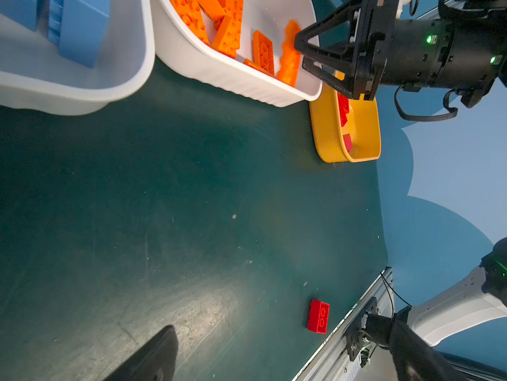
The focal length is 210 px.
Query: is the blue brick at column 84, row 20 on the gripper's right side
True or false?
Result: False.
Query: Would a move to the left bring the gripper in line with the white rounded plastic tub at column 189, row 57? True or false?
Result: True.
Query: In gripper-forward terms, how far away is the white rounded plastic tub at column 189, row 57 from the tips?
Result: I'd say 16.6 centimeters.
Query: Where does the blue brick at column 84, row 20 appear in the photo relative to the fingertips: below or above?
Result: In the photo, the blue brick at column 84, row 20 is above the fingertips.
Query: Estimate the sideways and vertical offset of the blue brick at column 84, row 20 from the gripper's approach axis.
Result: Move the gripper 11.9 centimeters to the left and 12.1 centimeters up.
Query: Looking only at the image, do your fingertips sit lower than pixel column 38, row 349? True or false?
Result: False.
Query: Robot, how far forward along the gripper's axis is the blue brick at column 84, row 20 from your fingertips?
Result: 9.7 centimeters or so.
